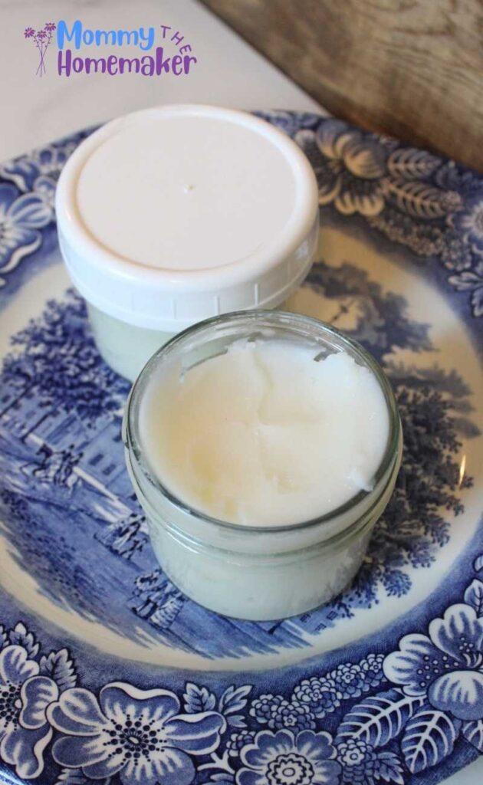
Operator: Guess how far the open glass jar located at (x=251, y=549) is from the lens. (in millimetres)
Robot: The open glass jar located at (x=251, y=549) sits about 332 mm away.
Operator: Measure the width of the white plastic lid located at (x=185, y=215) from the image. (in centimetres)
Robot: 7.4 cm, roughly.
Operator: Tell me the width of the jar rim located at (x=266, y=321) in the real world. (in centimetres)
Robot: It's about 7.0 cm across.
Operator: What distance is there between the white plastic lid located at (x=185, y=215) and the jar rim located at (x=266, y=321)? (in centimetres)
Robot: Roughly 4.4 cm in a straight line.
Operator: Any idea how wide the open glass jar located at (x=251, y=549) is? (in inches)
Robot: It's about 3.0 in across.
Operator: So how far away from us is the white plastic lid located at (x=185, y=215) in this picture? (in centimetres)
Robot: The depth is 38.8 cm.
